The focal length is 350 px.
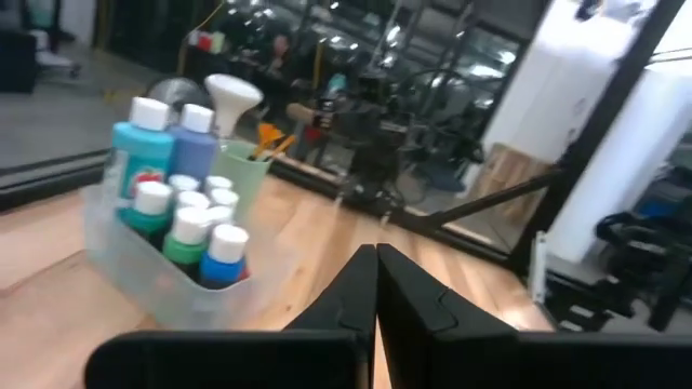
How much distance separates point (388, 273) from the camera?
8.5 centimetres

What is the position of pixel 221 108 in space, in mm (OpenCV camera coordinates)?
(-216, -152, 594)

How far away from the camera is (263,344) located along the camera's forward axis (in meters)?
0.034

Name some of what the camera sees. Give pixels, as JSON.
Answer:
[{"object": "clear tray", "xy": [141, 275]}]

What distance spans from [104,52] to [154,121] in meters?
5.196

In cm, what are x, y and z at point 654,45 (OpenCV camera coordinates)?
(54.2, -26.9, 61.3)

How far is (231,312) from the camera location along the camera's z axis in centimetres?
30.7

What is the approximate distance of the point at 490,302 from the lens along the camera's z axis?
0.586m

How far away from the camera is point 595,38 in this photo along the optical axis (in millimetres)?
3713

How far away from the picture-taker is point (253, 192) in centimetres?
48.7

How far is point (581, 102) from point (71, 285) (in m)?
4.755

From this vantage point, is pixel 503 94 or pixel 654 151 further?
pixel 503 94

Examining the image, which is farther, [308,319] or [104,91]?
[104,91]

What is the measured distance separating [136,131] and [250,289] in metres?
0.171

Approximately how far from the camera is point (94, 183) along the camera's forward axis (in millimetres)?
468

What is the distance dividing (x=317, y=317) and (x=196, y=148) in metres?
0.327

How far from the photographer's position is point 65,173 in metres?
0.430

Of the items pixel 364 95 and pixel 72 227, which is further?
pixel 364 95
